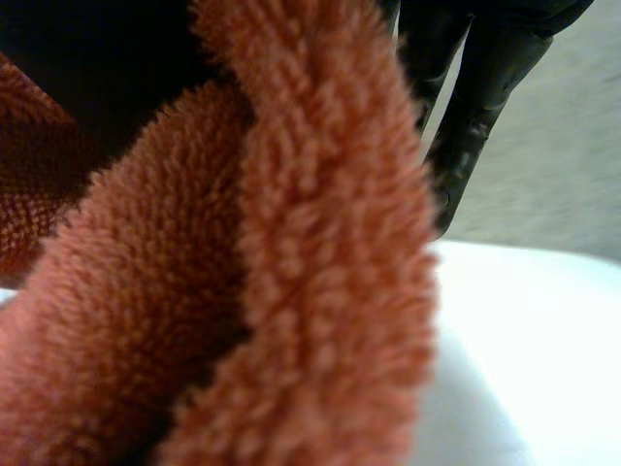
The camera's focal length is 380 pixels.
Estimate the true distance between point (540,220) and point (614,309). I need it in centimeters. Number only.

20.6

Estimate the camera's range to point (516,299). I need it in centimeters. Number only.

29.9

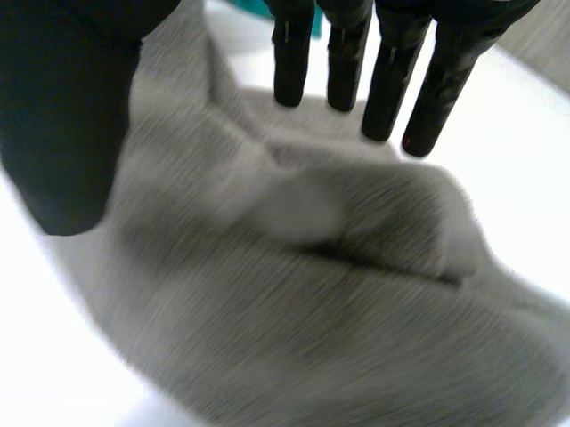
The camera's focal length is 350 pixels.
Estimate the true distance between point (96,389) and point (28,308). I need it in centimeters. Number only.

6.1

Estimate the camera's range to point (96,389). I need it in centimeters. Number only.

17.7

